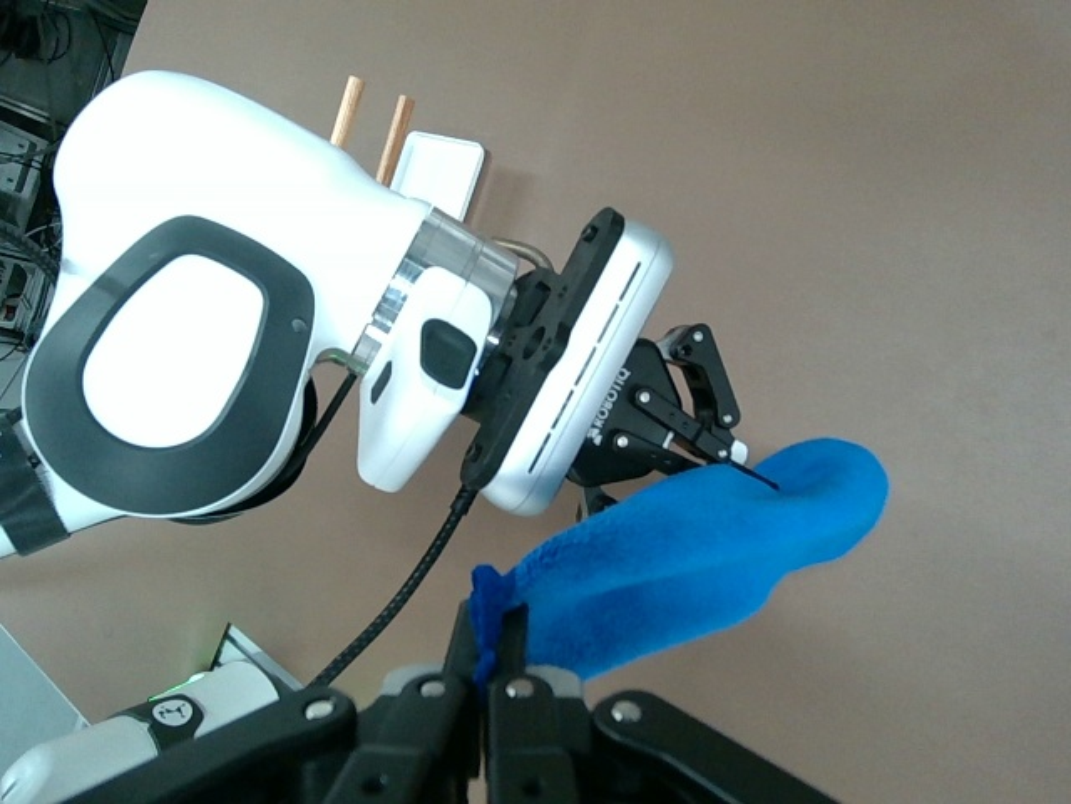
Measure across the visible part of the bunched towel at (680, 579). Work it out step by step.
Real size: about 4.6 cm
Edge pixels: (647, 488), (701, 636)
Apparent size = sqrt((701 - 647)^2 + (636 - 488)^2) = 158 px
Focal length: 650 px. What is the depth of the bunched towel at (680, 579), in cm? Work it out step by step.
Depth = focal length * real size / apparent size = 650 * 4.6 / 158 = 18.9 cm
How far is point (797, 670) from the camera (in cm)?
52.0
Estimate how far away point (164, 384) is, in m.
0.229
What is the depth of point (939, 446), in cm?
49.1
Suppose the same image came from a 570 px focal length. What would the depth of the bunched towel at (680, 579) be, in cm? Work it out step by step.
Depth = focal length * real size / apparent size = 570 * 4.6 / 158 = 16.6 cm
